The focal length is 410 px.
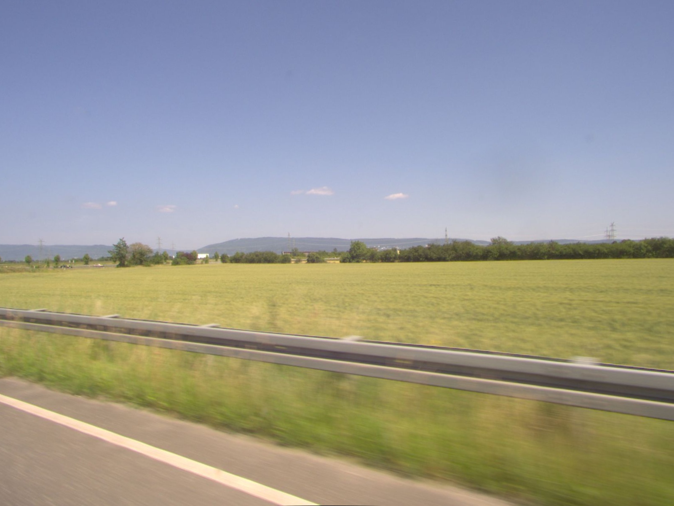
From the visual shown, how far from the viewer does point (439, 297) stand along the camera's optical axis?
2390 centimetres

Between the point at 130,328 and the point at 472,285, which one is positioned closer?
the point at 130,328

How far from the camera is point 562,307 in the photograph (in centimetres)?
1880

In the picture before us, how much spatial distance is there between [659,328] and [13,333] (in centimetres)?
1731

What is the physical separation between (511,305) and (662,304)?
6.52 m

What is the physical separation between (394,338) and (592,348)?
468cm

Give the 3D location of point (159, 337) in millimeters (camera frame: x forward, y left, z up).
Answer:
(4890, 2133, -981)

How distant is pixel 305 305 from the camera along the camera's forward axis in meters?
21.1

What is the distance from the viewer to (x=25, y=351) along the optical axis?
570 centimetres

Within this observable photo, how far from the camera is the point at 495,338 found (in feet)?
37.5

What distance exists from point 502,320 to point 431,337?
6162 mm

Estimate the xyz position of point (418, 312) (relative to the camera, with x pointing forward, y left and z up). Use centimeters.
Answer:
(1847, -361, -255)

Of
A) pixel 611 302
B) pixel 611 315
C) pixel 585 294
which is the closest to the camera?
pixel 611 315

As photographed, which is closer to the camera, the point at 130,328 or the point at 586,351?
the point at 130,328

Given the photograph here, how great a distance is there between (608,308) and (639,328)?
4.58 metres

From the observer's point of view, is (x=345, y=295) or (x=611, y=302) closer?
(x=611, y=302)

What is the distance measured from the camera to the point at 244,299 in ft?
82.8

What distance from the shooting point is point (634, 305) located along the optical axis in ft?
64.0

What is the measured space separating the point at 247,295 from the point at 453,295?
43.3 feet

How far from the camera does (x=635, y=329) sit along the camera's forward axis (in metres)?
13.4

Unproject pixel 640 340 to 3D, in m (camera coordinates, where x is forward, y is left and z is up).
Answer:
(11.56, -8.34, -2.31)

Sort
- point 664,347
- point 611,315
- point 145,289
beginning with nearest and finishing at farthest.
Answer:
point 664,347 → point 611,315 → point 145,289

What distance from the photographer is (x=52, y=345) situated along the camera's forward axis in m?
6.03
